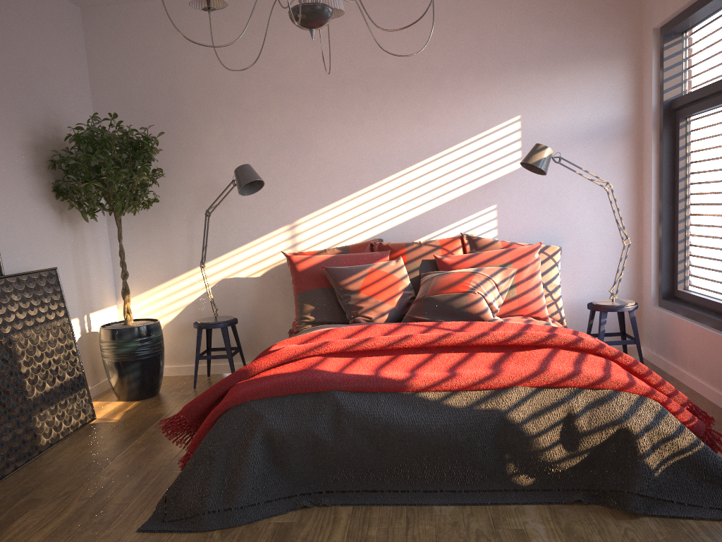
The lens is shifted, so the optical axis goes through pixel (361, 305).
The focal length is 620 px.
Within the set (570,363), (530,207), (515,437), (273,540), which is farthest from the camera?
(530,207)

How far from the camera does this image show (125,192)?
13.7 feet

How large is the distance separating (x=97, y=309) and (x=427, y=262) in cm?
255

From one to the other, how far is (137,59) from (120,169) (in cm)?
125

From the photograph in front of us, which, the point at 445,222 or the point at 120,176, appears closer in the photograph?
the point at 120,176

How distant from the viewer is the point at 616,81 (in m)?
4.54

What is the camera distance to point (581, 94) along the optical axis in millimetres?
4578

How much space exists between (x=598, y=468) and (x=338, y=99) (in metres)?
3.30

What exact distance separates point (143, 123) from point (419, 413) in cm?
349

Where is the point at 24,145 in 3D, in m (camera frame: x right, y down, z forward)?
(-2.15, -1.02, 3.99)

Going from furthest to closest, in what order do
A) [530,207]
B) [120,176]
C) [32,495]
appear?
1. [530,207]
2. [120,176]
3. [32,495]

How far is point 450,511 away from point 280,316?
9.06 feet

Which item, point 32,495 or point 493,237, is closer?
point 32,495

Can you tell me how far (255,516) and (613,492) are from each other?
1448 mm

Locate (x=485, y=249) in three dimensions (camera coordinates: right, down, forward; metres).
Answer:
(0.89, -0.40, 4.49)

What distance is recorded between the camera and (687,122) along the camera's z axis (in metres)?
4.24

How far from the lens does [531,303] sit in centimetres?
402

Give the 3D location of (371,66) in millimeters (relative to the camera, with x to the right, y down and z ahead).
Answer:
(82, -1782, 4666)

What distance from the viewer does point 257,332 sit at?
16.6 ft

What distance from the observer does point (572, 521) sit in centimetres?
242

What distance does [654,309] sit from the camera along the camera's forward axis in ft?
14.8

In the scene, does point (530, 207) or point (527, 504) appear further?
point (530, 207)

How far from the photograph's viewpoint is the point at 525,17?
453 centimetres
